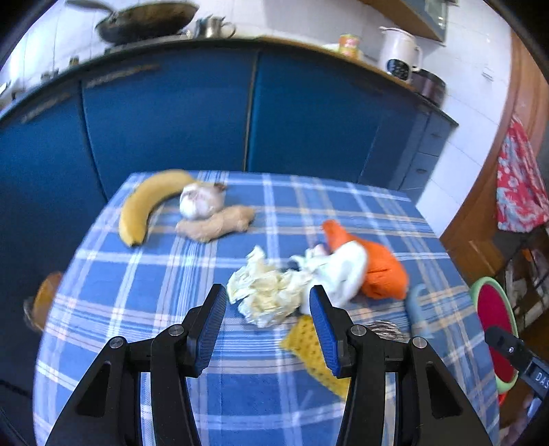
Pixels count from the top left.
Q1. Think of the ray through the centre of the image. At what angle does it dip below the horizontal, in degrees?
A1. 42°

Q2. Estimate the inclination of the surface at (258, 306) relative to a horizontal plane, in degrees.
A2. 32°

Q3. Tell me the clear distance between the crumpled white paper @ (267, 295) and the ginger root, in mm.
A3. 52 mm

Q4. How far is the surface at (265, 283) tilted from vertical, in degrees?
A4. 84°

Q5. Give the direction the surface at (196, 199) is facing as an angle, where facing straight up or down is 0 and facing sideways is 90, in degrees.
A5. 29°

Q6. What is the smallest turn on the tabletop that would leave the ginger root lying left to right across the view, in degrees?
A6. 25°

